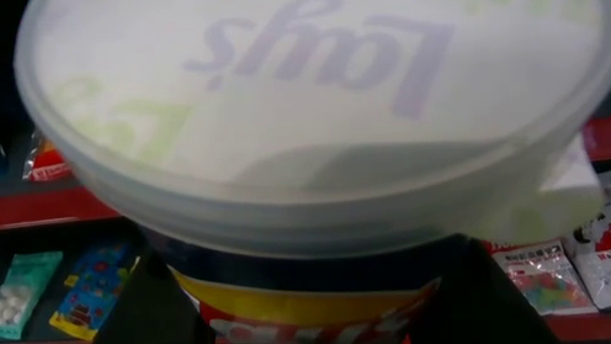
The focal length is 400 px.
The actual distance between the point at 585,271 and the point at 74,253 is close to 104.7 cm.
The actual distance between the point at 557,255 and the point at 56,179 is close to 76.7 cm.
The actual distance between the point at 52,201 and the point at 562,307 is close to 76.1 cm.
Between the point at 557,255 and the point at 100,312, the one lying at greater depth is the point at 100,312.
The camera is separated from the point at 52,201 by 45.8 cm.
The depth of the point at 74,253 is 92.7 cm.
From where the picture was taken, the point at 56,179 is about 46.9 cm away.
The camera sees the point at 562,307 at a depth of 66.3 cm.
